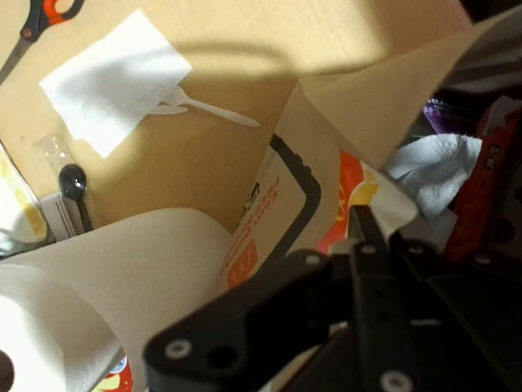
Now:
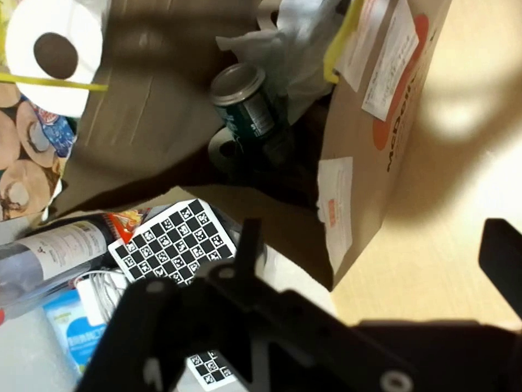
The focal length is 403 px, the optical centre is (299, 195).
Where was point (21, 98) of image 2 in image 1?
out of view
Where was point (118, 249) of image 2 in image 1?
out of view
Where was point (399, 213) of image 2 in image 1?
hidden
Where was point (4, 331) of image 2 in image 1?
out of view
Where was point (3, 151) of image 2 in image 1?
out of view
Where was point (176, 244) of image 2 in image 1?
out of view
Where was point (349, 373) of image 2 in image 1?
on the gripper
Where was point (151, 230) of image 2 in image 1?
out of view
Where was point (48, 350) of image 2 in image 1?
out of view
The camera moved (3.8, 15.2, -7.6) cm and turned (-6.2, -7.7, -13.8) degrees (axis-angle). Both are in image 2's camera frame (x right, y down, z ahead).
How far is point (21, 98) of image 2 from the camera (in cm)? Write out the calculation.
Same point in image 1: out of view, so can't triangulate
Depth ≈ 64.6 cm
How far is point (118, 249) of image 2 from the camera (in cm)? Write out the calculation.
Same point in image 1: out of view, so can't triangulate
Depth ≈ 65.2 cm
